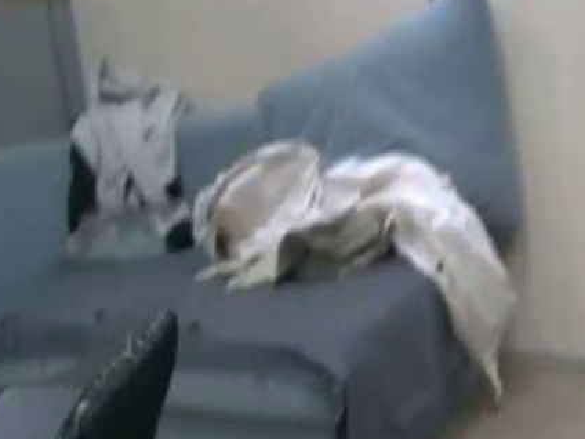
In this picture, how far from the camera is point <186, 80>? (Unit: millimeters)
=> Point <186, 80> has a depth from the camera of 2067 millimeters.
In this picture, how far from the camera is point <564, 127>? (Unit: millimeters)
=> Point <564, 127> has a depth from the camera of 1491 millimeters.
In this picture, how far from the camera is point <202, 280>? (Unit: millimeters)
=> Point <202, 280> has a depth from the camera of 1492 millimeters.
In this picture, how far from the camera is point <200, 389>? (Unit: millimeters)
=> Point <200, 389> has a depth from the camera of 1194 millimeters.
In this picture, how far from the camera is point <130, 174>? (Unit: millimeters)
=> Point <130, 174> has a depth from the camera of 1980 millimeters.
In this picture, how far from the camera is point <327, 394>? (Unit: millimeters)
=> Point <327, 394> has a depth from the camera of 1029 millimeters.
